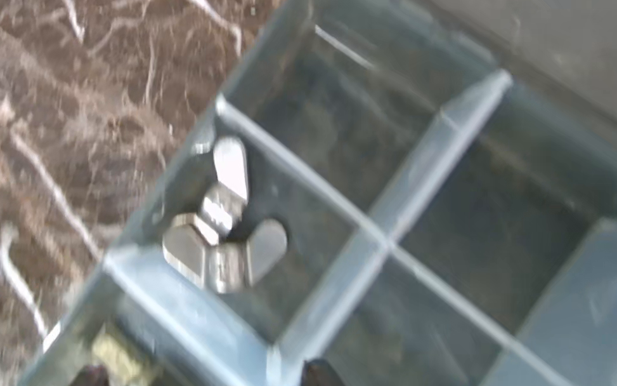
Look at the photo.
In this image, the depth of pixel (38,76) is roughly 20 cm.
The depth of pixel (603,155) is 17 cm.
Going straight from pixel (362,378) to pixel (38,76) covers 21 cm.
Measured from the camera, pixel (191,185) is 20 cm away.
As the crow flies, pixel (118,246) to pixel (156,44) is 10 cm.
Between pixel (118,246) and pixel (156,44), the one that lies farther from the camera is pixel (156,44).
